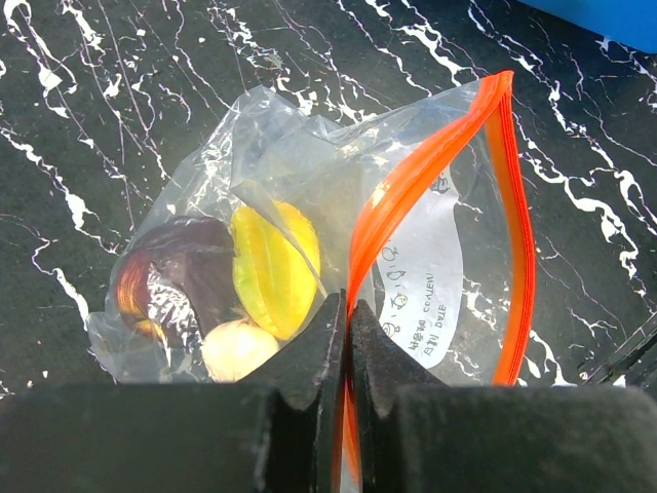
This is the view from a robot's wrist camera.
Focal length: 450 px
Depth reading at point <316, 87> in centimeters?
37

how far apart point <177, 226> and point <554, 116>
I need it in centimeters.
33

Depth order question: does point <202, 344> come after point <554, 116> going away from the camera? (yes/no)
No.

